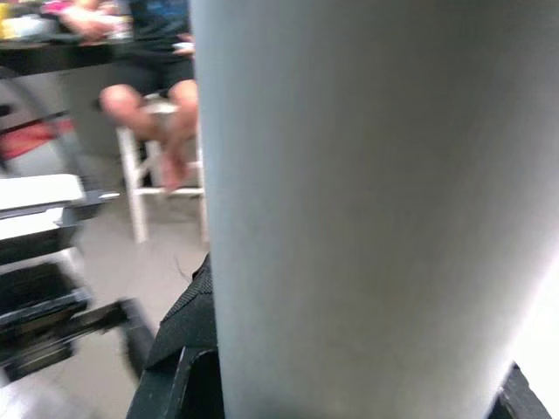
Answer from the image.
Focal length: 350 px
| depth to point <291, 371> | 58 mm |
| deeper object, the leg at <349, 201> vs point <125, 303> | point <125, 303> |
| point <101, 326> camera distance | 189 mm |
| camera depth of point <447, 74> | 38 mm |
